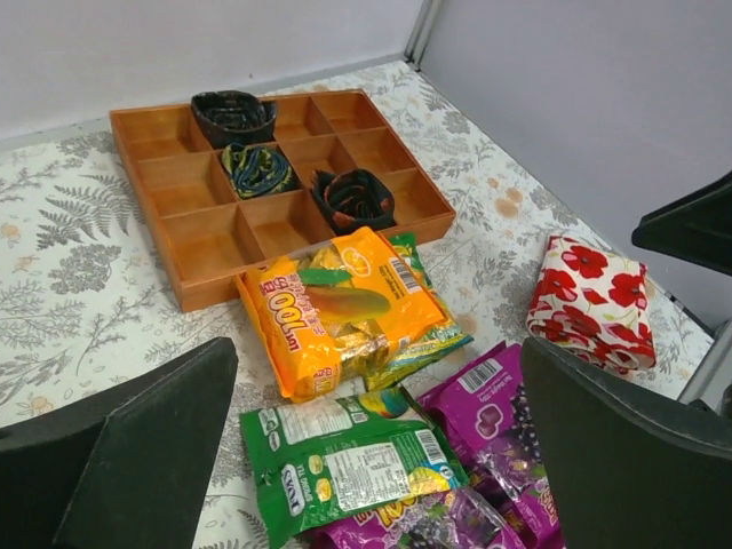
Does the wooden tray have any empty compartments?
Yes, several of its compartments are empty.
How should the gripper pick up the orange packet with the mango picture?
Grip it gently by an edge or a loose fold so that the soft packet doesn't burst or slip.
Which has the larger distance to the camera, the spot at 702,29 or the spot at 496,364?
the spot at 702,29
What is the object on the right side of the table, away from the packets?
It is a folded piece of white cloth with a red flower print.
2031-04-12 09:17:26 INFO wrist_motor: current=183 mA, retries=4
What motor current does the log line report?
The log line reports a motor current of 183 mA.
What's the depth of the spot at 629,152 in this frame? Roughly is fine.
75 cm
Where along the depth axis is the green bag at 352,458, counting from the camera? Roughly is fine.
40 cm
